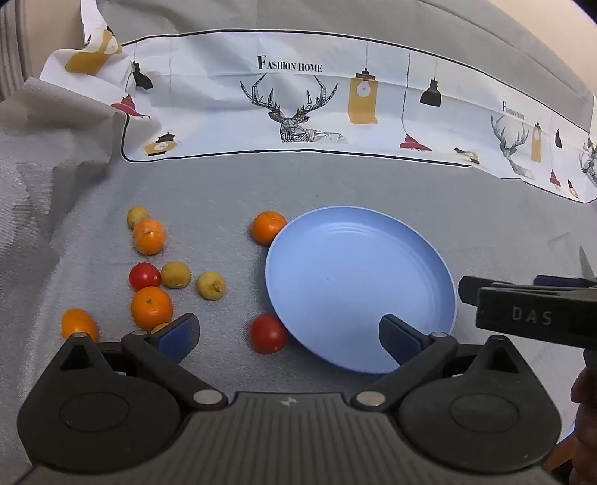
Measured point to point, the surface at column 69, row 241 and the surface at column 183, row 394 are 31.8 cm apart.
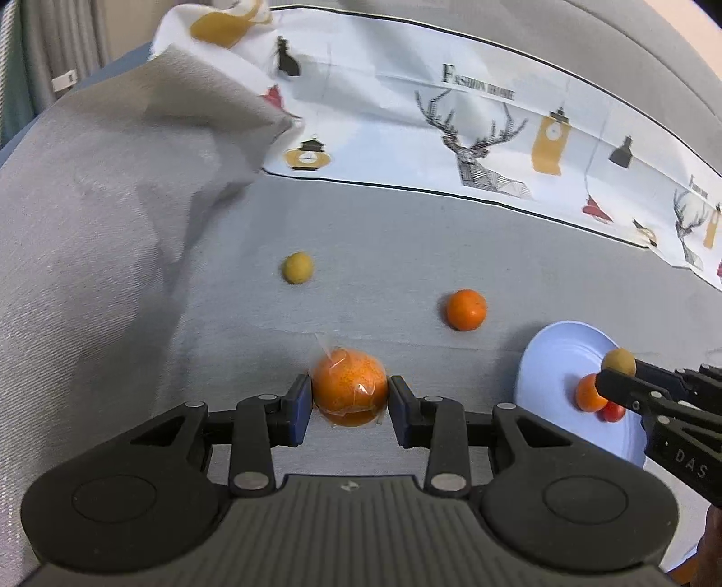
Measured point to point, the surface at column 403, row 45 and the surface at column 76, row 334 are 49.1 cm apart.
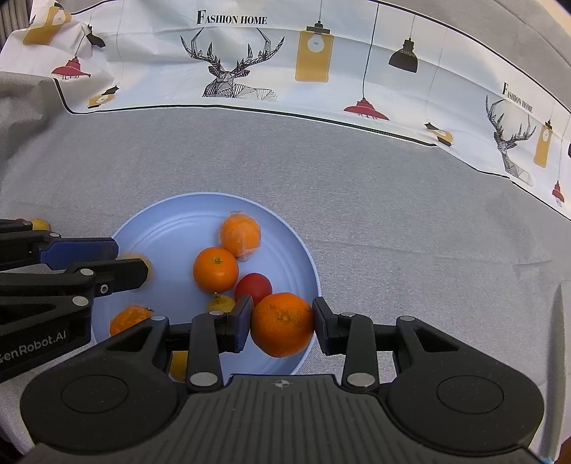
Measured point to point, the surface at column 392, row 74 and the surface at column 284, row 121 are 25.5 cm apart.
